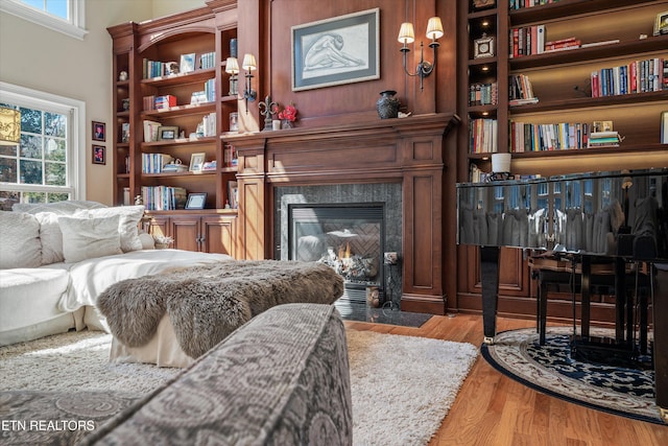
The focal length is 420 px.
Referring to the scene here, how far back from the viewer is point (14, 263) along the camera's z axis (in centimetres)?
291

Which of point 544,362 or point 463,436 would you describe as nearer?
point 463,436

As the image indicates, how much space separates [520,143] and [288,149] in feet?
6.80

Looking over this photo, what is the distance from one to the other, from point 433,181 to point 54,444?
3.24 meters

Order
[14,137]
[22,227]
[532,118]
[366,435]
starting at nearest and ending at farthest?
[366,435]
[22,227]
[532,118]
[14,137]

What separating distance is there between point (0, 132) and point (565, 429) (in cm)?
513

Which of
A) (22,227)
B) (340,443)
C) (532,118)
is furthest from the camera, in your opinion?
(532,118)

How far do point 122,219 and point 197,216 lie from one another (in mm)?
1317

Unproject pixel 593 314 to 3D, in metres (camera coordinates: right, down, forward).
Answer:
(1.95, 0.69, 3.18)

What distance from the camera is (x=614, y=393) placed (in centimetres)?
193

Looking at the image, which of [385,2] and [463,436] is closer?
[463,436]

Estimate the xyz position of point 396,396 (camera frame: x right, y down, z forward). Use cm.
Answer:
(27, 76, 184)

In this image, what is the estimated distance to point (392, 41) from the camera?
375 cm

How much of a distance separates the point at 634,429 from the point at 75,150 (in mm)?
5511

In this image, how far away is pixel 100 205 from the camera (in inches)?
154

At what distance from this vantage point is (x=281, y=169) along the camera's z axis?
4168 mm

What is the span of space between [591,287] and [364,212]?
1.96m

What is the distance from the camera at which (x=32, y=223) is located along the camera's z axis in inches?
122

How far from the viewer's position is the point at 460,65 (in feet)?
11.7

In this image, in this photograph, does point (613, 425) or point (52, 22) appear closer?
point (613, 425)

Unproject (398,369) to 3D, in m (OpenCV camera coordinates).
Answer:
(0.33, 0.76, 2.18)

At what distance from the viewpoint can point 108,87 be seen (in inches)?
205

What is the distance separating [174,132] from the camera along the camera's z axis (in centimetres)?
520
